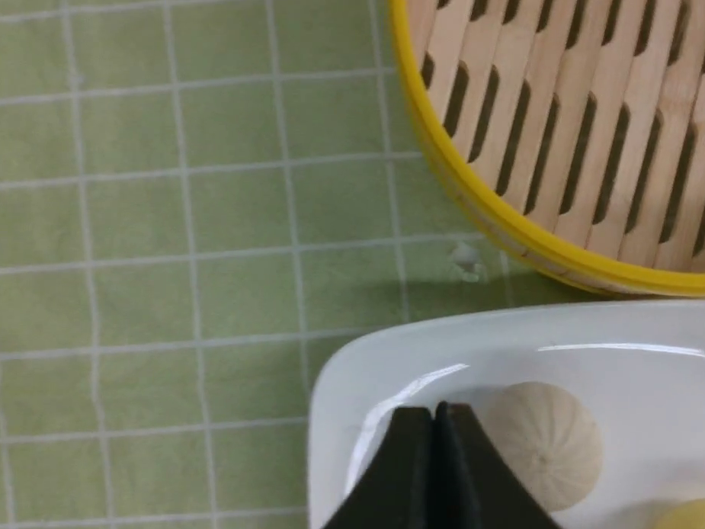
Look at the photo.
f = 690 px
Query: Let me check the distance from pixel (238, 282) to pixel (239, 197). Measure in m. Round it. Answer in a sentence.
Result: In the real scene, pixel (238, 282) and pixel (239, 197) are separated by 0.04 metres, point to point.
Query: Point to the off-white bun, then give the depth in m. Not visible? Then just say "absent".
Result: (551, 443), 0.26 metres
